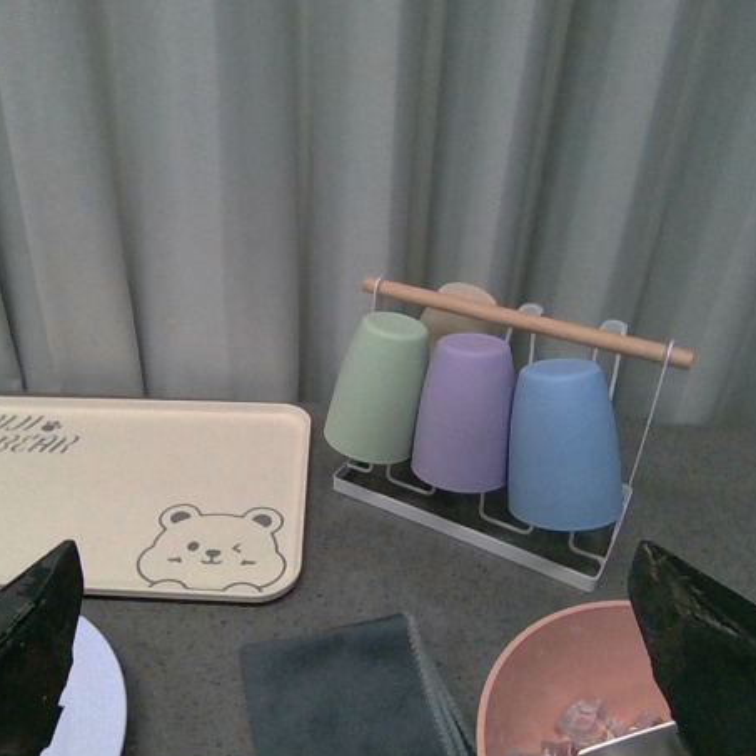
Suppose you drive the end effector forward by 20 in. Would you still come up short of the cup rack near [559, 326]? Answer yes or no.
no
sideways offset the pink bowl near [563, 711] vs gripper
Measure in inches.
right by 5.7 in
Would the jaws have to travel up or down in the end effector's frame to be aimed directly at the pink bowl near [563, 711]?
down
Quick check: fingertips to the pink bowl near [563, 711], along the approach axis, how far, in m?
0.158 m
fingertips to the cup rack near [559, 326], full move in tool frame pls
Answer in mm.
right by 194 mm / down by 125 mm / forward by 384 mm
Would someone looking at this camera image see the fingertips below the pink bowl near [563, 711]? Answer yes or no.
no
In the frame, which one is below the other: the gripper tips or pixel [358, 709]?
pixel [358, 709]
